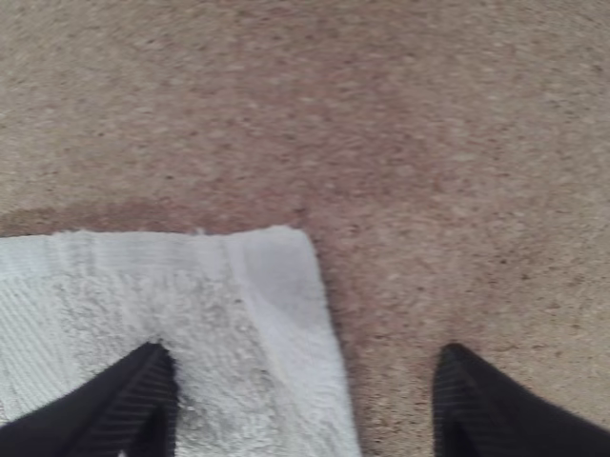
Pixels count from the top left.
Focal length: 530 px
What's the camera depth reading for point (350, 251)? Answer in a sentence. I'd estimate 3.9 inches.
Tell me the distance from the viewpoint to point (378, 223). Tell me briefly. Depth: 3.8 inches.
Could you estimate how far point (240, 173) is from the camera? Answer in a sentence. Point (240, 173) sits about 3.7 inches away.
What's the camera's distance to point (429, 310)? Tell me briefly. Depth: 4.0 inches.
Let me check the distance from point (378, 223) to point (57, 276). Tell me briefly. 2.6 inches or so.
